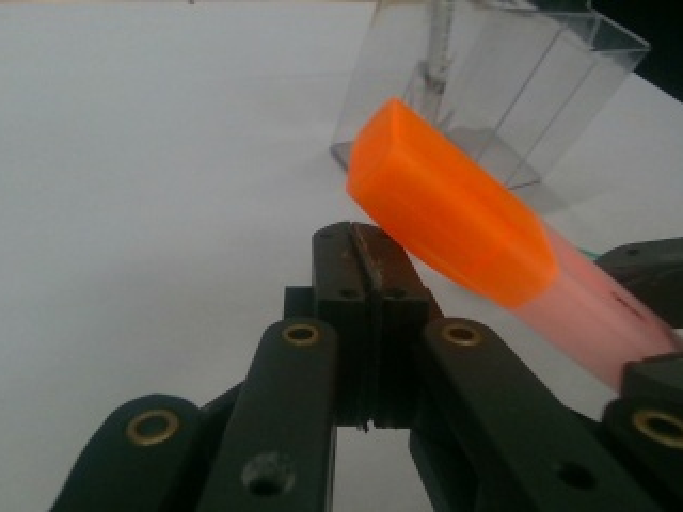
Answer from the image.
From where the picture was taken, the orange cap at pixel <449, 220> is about 0.08m away.
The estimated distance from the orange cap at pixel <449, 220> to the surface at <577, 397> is 0.15m.
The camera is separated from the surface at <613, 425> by 0.06m.
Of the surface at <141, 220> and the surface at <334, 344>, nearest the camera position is the surface at <334, 344>.
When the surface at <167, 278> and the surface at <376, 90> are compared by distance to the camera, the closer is the surface at <167, 278>.
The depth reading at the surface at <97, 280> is 0.16m.
